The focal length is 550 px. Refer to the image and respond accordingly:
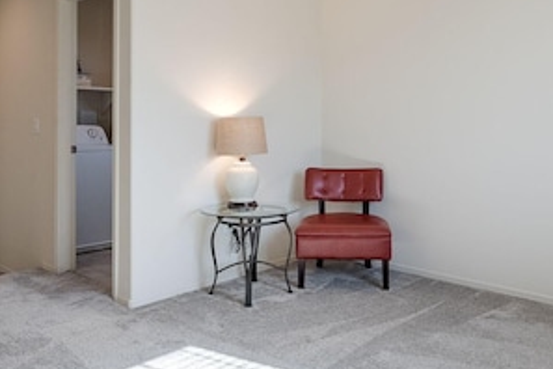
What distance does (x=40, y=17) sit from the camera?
4313 millimetres

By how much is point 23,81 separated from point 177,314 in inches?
97.3

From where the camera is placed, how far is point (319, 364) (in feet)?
8.87

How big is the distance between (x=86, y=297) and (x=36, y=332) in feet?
1.89

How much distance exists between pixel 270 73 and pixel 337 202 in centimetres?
113

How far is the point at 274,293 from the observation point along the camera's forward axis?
12.3ft

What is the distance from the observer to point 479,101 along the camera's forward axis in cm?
359

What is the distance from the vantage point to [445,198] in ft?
12.7

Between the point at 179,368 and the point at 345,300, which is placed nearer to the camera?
the point at 179,368

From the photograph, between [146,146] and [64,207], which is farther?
[64,207]

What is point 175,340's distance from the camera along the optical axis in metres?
3.05

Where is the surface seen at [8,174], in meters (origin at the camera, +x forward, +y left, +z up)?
(4.90, 2.26, 0.12)

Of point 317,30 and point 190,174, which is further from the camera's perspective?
point 317,30

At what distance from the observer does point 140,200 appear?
3523 mm

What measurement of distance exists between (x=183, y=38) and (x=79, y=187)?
2139 mm

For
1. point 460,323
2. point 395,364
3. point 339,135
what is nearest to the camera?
point 395,364

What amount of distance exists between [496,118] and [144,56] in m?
2.33

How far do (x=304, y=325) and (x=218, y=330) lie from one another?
476mm

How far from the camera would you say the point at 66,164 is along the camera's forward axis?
4225mm

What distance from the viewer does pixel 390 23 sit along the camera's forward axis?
405 cm

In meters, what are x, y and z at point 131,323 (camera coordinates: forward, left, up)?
(3.30, 0.81, -0.77)

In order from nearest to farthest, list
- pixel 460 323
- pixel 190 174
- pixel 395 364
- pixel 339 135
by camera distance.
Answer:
pixel 395 364 < pixel 460 323 < pixel 190 174 < pixel 339 135

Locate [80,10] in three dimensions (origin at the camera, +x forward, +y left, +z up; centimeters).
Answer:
(566, 199, 181)
